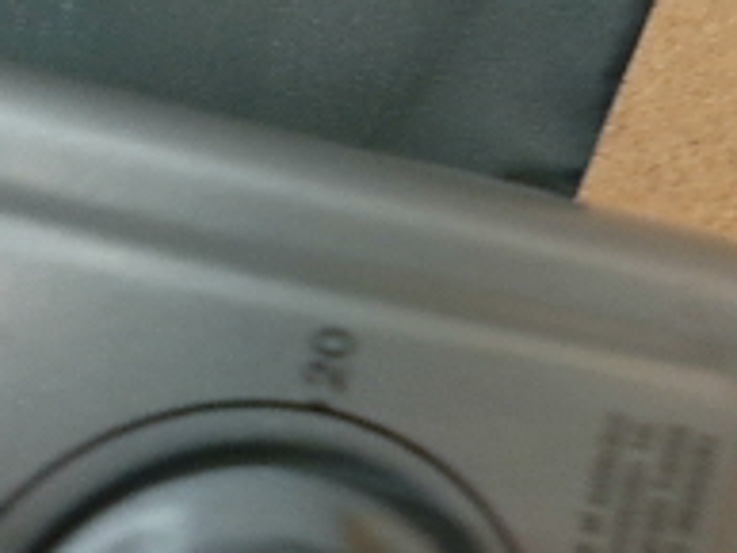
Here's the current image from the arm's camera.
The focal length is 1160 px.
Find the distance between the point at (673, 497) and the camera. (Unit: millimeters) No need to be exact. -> 82 millimetres.
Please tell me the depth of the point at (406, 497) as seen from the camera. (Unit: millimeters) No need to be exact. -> 79 millimetres.
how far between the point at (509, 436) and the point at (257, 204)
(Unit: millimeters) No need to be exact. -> 24 millimetres.
